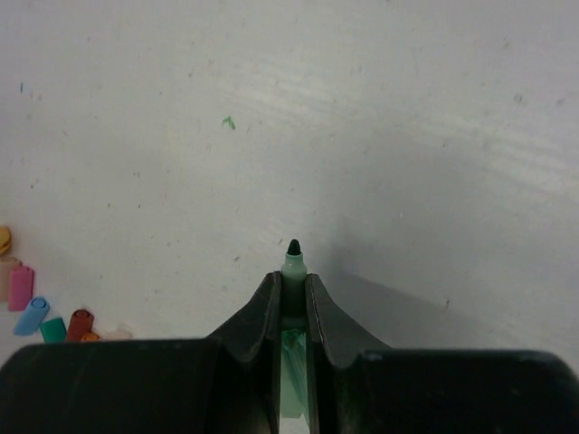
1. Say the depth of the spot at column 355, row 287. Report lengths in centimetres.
16.3 cm
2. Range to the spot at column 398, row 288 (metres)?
0.156 m
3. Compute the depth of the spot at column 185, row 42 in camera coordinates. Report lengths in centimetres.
18.0 cm
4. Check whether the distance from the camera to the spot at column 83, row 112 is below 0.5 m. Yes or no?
yes
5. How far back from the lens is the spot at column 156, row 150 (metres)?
0.195 m
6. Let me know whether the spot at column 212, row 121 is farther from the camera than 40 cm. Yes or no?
no
